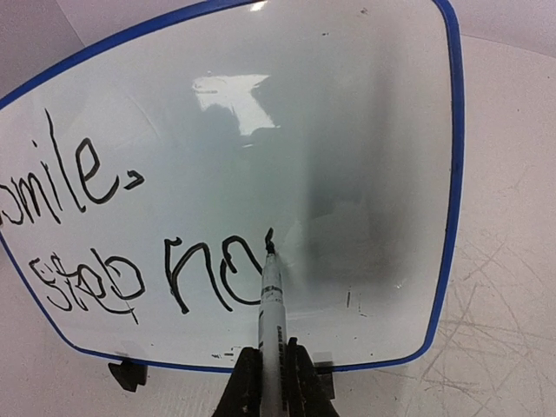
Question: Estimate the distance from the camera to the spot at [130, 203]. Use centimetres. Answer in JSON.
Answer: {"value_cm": 13.6}

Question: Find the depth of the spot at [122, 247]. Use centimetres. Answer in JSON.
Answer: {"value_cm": 14.9}

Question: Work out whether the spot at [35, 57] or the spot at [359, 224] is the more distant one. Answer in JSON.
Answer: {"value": "spot at [35, 57]"}

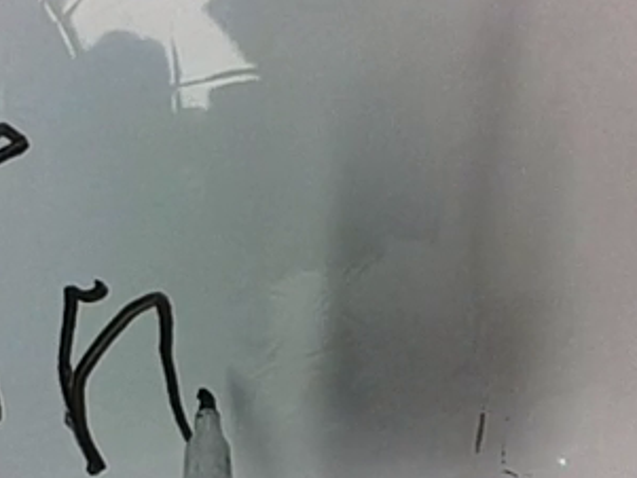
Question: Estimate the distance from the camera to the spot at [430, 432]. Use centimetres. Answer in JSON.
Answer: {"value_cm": 16.1}

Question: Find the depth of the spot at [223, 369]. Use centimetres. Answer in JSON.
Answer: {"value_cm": 15.6}

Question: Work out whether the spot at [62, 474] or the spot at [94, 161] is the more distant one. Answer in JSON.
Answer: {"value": "spot at [62, 474]"}

